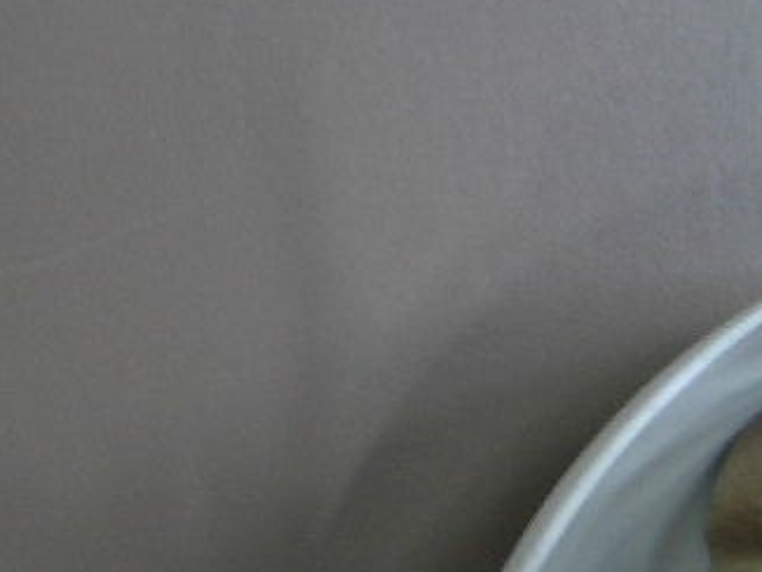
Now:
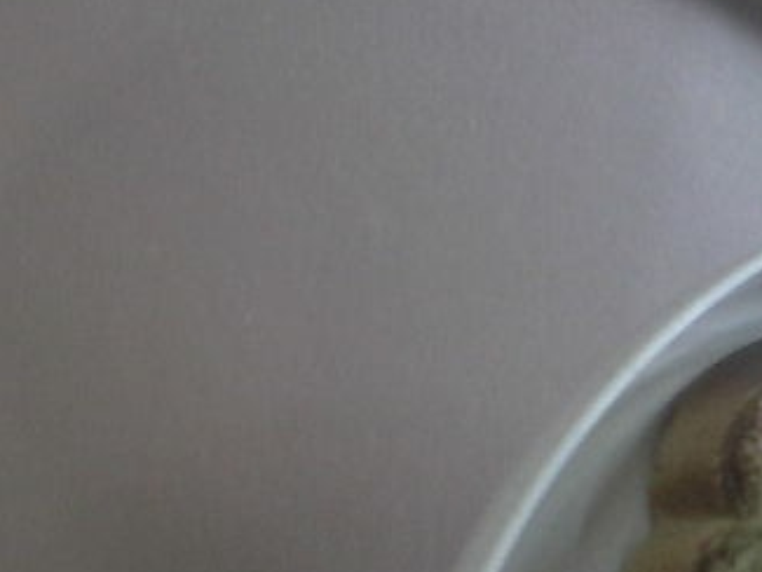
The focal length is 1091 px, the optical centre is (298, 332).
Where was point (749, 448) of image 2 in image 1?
moved
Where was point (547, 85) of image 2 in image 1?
out of view
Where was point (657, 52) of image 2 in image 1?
out of view
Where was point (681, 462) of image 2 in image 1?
moved
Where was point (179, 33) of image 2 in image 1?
out of view
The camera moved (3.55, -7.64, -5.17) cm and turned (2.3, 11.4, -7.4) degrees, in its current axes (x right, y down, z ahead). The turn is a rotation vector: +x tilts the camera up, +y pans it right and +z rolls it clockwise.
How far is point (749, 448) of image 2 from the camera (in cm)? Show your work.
In image 1: it moved, so can't triangulate
Estimated depth ~ 15.8 cm
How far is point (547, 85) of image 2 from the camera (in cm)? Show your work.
In image 1: out of view, so can't triangulate
Estimated depth ~ 26.2 cm
